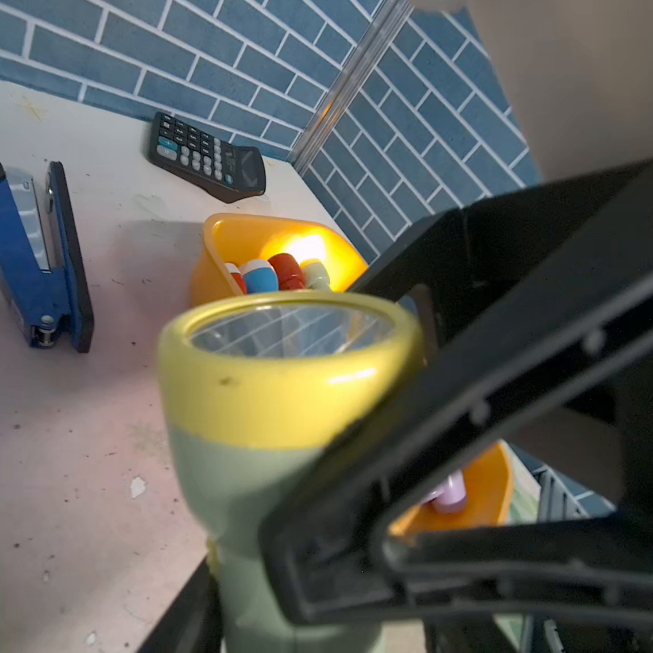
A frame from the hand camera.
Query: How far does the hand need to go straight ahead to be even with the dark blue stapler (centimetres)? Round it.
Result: 17 cm
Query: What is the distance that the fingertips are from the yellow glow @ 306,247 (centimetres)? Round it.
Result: 39 cm
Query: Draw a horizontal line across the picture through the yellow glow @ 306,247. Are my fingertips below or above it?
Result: below
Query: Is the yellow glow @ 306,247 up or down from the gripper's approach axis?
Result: down
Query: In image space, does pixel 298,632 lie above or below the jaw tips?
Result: below
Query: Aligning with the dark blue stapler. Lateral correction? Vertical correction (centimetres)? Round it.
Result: left 18 cm, then up 1 cm
